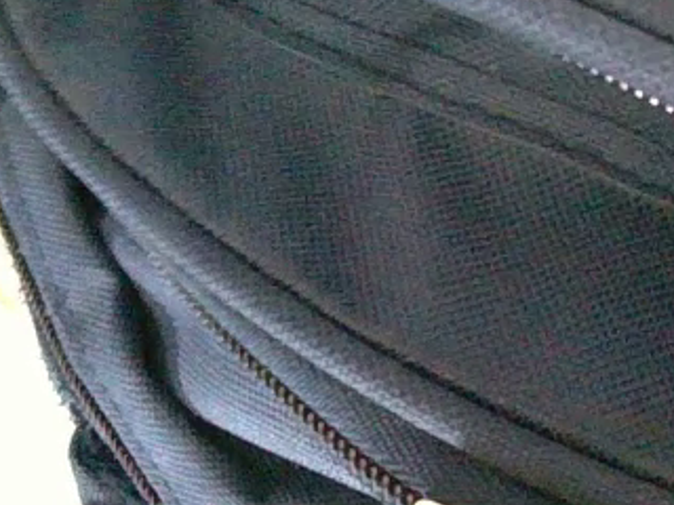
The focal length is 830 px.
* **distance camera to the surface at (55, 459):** 23 centimetres
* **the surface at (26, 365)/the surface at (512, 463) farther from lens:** The surface at (26, 365)
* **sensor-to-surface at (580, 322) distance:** 9 centimetres
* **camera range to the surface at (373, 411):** 9 centimetres
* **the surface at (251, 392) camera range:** 10 centimetres
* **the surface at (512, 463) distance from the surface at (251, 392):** 3 centimetres
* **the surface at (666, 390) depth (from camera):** 8 centimetres
